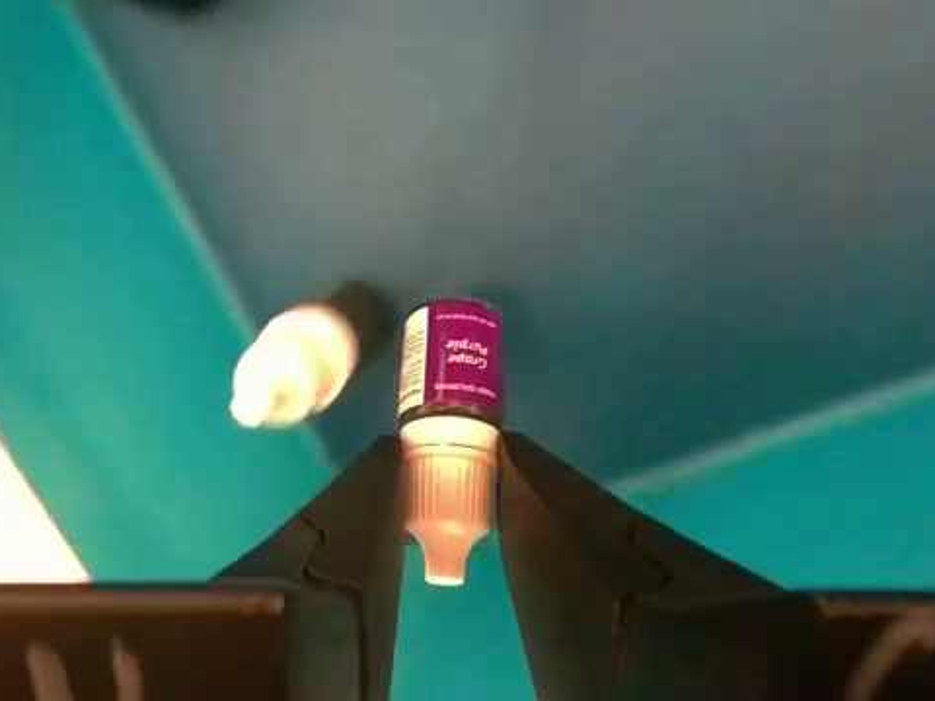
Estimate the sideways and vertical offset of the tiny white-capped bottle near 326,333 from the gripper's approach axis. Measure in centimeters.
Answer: To center the tiny white-capped bottle near 326,333 on the tool axis, the gripper moves 2.2 centimeters left and 2.2 centimeters up.
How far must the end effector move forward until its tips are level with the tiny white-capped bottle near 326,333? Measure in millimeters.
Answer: Estimated 6 millimeters.
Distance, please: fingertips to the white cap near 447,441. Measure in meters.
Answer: The fingertips are 0.014 meters from the white cap near 447,441.
